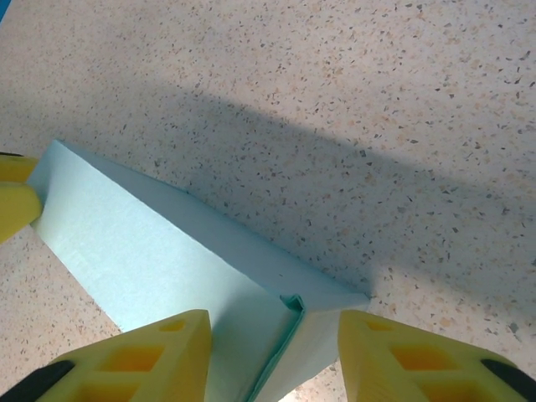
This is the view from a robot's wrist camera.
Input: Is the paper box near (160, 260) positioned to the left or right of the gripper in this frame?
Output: Left
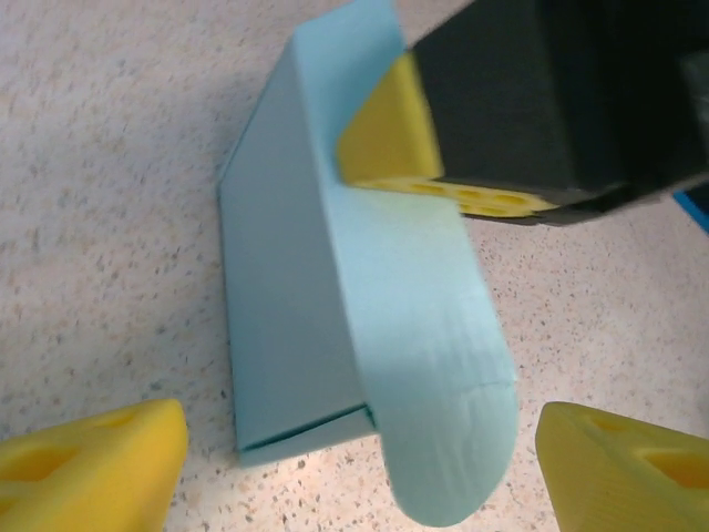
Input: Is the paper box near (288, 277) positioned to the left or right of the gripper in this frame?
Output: Left
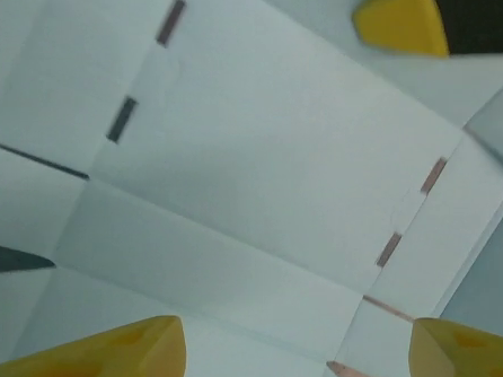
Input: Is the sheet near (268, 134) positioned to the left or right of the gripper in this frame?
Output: Left
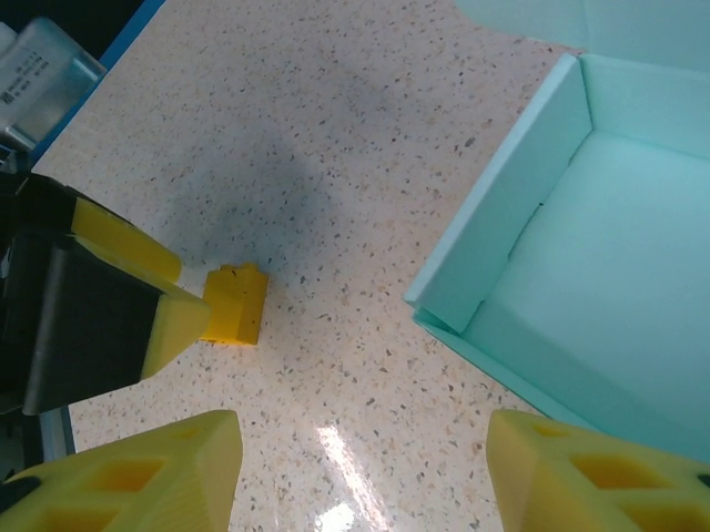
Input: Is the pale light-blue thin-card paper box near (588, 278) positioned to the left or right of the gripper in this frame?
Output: Right
